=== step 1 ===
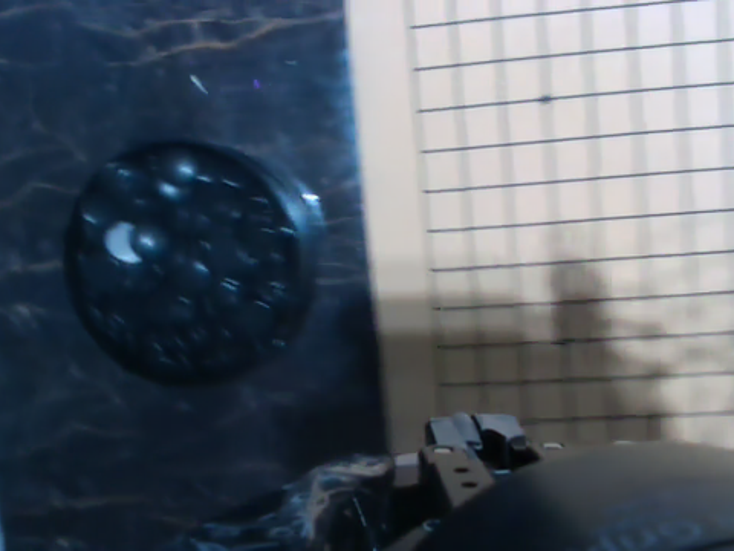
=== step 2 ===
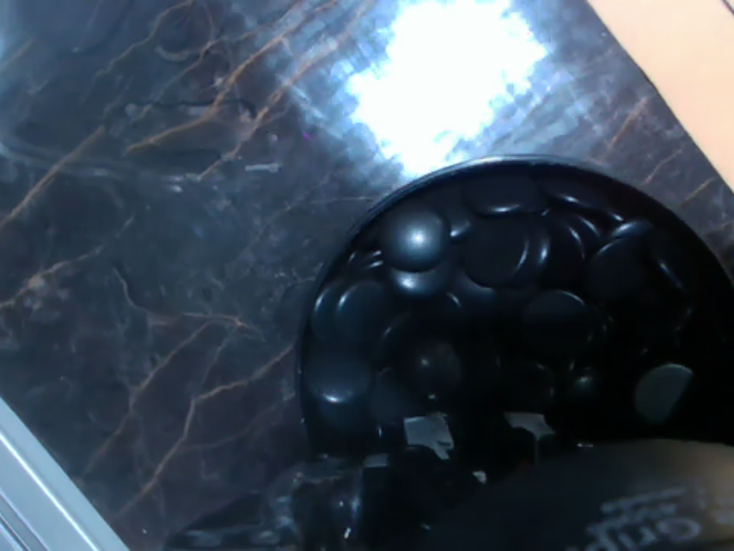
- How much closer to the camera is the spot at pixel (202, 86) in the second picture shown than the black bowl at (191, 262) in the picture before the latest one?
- 4.7 inches.
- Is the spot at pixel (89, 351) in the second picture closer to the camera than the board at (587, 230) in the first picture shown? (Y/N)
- Y.
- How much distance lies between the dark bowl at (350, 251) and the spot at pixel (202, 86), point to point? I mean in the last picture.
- ~3.7 inches.
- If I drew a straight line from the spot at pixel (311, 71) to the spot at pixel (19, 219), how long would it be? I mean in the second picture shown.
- ~4.9 inches.
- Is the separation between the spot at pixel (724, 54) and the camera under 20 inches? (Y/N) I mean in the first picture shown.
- Y.
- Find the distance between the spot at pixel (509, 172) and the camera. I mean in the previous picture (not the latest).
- ~15.5 inches.
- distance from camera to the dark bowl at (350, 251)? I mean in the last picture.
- ~8.0 inches.
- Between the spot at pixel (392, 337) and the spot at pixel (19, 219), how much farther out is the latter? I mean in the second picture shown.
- ~2.1 inches.
